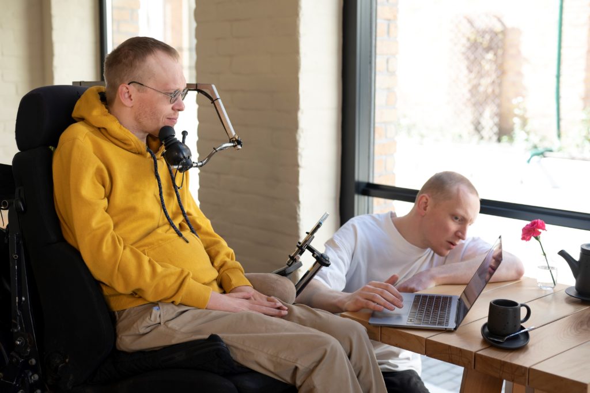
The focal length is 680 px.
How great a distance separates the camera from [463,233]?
7.33ft

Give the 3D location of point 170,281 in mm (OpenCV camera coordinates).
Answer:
(-336, 230, 1855)

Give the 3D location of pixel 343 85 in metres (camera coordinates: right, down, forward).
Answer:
(0.21, -0.49, 3.00)

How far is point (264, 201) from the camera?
3.03 m

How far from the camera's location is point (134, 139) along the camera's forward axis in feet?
6.42

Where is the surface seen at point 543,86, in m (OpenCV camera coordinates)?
(0.91, -0.40, 2.52)

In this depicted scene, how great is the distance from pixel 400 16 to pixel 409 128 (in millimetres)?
480

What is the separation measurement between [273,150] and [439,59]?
79 centimetres

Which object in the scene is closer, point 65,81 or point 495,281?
point 495,281

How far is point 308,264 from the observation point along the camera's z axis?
3021 millimetres

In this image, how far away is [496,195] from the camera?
105 inches

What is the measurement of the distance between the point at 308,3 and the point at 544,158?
111 centimetres

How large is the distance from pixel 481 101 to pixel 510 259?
786mm

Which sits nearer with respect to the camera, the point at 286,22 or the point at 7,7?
the point at 286,22

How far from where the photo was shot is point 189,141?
3.80 meters

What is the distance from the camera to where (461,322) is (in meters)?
1.75

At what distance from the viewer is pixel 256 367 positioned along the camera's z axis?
68.4 inches

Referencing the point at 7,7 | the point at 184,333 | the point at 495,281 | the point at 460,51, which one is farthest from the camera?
the point at 7,7

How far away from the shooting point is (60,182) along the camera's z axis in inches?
72.3

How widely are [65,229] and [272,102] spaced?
1283mm

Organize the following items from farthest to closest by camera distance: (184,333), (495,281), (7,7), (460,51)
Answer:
(7,7) → (460,51) → (495,281) → (184,333)

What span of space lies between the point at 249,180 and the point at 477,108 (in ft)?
3.41

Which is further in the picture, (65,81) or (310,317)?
(65,81)
